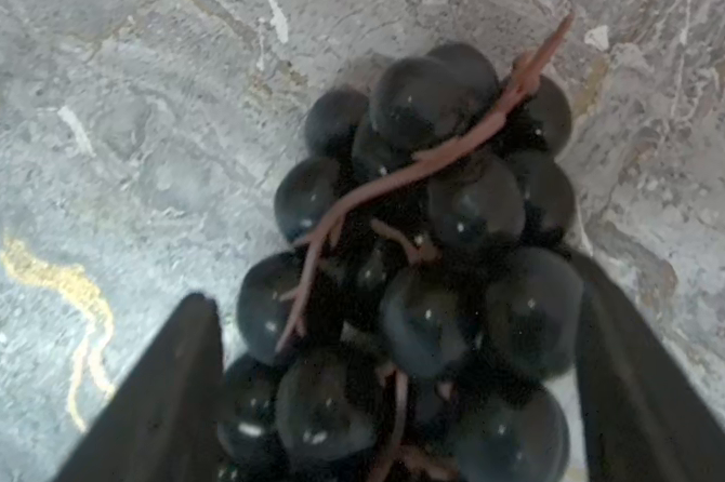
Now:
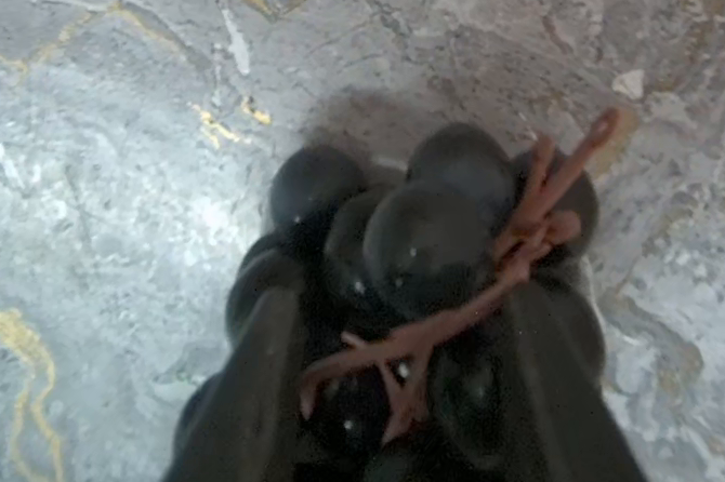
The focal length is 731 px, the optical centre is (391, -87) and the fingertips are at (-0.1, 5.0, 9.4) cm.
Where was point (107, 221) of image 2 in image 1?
[164, 177]
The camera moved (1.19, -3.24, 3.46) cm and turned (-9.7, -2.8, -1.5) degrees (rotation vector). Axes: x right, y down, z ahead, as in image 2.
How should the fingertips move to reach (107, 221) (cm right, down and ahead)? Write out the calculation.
Match in image 1: (164, 177)
Lens distortion: small
Corrected for the turn = (164, 177) rotated by (9.7, 2.8, 1.5) degrees = (207, 36)
Disparity in y = 36 - 221 = -185 px
Pixels from centre = 36 - (-87) = 123 px
Depth = (focal length * move down - pixels from centre * move ahead) / disparity = (731 * (-3.24) - 123 * 3.46) / (-185) = (-2368.44 - 425.58) / (-185) = -2794.02 / (-185) = 15.1 cm
Right of the camera: about -5.9 cm
Down from the camera: about 6.0 cm
Offset = (right, down, depth) - fingertips = (-5.9, 6.0, 15.1) - (-0.1, 5.0, 9.4) = (-5.8, 1.0, 5.7) cm
Would the fingertips close on that exact spot? no
